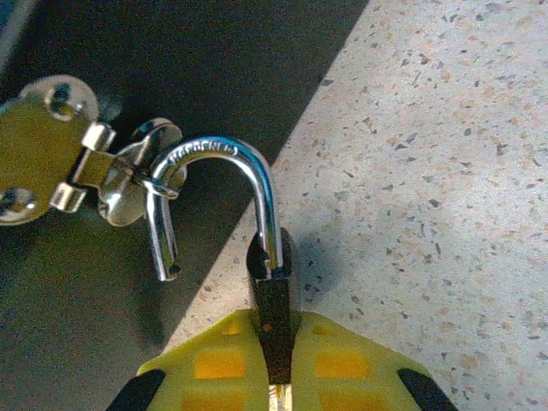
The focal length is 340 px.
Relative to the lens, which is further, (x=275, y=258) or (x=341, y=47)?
(x=341, y=47)

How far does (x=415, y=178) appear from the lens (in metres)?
0.102

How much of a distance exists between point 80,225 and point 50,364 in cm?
4.0

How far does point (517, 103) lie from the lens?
0.309 feet

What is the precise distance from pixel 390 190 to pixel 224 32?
6.5 centimetres

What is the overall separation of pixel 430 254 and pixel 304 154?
0.166 ft

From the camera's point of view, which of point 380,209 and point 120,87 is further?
point 380,209

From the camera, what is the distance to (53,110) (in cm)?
5.0

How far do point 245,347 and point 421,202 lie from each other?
6.6cm

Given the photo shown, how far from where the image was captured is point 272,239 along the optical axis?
2.77 inches

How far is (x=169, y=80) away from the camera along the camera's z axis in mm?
68

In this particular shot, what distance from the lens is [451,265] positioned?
0.315 feet

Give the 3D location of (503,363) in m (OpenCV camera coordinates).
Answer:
(0.062, 0.042, 0.090)

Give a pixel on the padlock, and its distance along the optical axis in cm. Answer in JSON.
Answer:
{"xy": [272, 300], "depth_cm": 7.3}

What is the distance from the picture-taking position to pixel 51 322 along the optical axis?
7.4 centimetres

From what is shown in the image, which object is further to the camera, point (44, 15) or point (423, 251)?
point (423, 251)

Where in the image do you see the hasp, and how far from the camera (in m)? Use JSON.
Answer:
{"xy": [128, 180], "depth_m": 0.064}

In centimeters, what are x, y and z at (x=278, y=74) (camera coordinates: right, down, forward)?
(0.1, -3.8, 9.4)

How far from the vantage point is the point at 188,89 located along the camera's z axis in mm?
73
